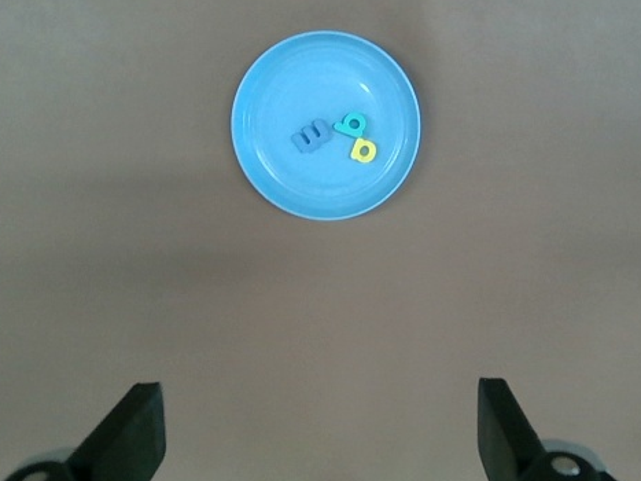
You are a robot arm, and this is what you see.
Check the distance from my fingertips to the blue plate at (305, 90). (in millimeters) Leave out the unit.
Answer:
440
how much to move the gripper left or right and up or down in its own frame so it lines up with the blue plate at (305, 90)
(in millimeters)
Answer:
46 left, then 131 up
